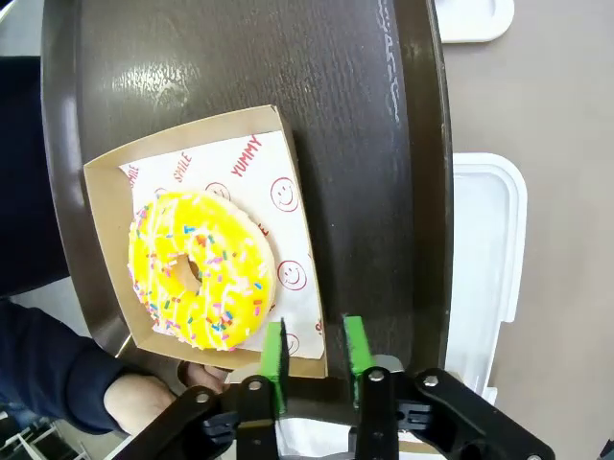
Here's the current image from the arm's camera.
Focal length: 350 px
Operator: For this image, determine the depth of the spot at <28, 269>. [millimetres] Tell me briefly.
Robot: Somewhere near 359 millimeters.
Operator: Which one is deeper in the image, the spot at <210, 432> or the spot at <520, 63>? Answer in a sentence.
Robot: The spot at <520, 63> is the farther one.
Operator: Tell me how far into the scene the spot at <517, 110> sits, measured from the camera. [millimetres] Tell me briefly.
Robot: 295 millimeters or so.
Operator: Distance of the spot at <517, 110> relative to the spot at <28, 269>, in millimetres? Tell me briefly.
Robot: Looks like 620 millimeters.
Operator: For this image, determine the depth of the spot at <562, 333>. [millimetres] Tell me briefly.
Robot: Estimated at 328 millimeters.
